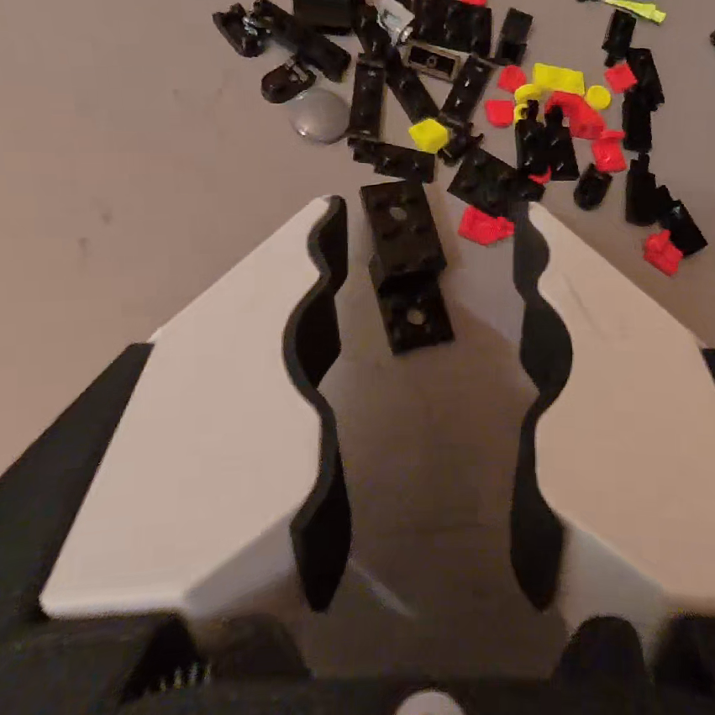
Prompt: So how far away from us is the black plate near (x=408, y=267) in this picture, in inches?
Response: Along the camera's viewing axis, the black plate near (x=408, y=267) is 6.3 inches out.

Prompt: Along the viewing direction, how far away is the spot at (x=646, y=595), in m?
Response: Along the camera's viewing axis, the spot at (x=646, y=595) is 0.064 meters out.

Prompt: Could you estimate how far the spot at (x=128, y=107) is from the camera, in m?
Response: The range from the camera to the spot at (x=128, y=107) is 0.170 meters.

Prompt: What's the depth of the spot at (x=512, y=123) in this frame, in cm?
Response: Looking through the camera, the spot at (x=512, y=123) is about 18.7 centimeters away.

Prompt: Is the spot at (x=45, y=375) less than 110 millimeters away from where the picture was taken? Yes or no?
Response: no

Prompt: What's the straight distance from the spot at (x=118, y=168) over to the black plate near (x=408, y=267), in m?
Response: The actual distance between the spot at (x=118, y=168) and the black plate near (x=408, y=267) is close to 0.074 meters.

